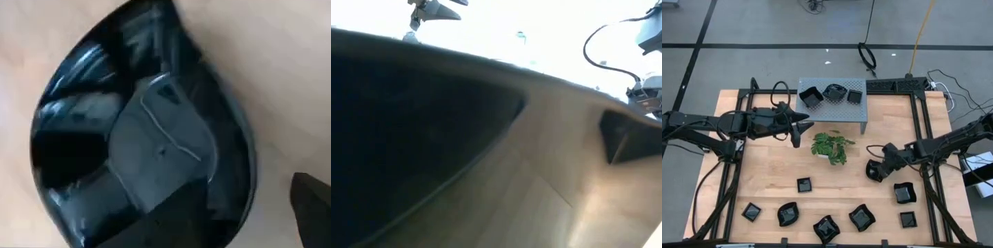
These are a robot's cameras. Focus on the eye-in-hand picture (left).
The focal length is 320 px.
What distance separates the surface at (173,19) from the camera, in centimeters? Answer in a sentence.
The surface at (173,19) is at a depth of 11.1 cm.
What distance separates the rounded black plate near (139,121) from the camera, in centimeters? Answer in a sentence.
The rounded black plate near (139,121) is at a depth of 11.8 cm.
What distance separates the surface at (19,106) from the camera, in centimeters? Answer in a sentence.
The surface at (19,106) is at a depth of 17.3 cm.
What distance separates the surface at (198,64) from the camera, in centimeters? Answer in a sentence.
The surface at (198,64) is at a depth of 10.8 cm.
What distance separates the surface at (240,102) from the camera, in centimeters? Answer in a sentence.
The surface at (240,102) is at a depth of 11.1 cm.
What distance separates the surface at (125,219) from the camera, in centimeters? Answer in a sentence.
The surface at (125,219) is at a depth of 12.3 cm.
